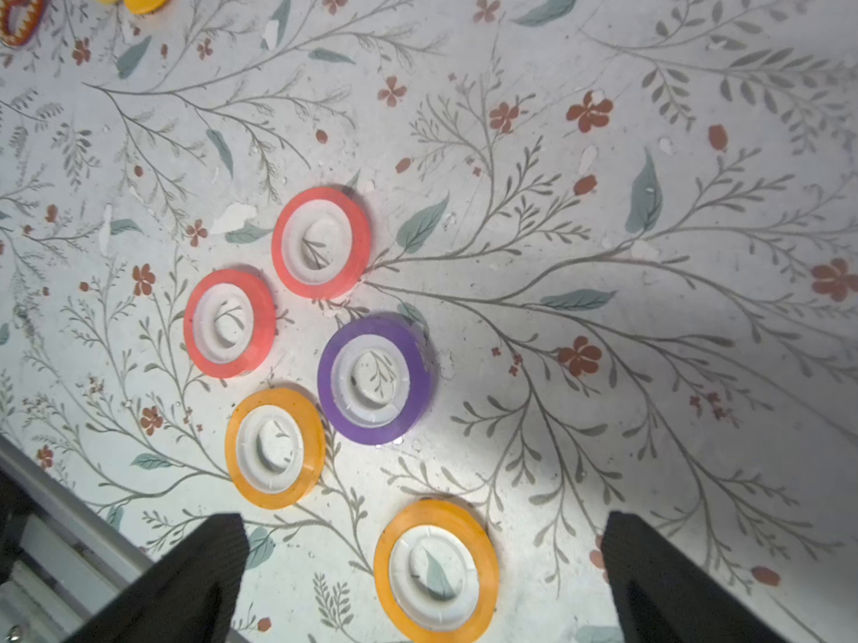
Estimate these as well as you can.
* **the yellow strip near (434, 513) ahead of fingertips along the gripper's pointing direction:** 5.5 cm
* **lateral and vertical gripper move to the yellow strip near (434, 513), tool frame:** 0.4 cm right / 6.2 cm down
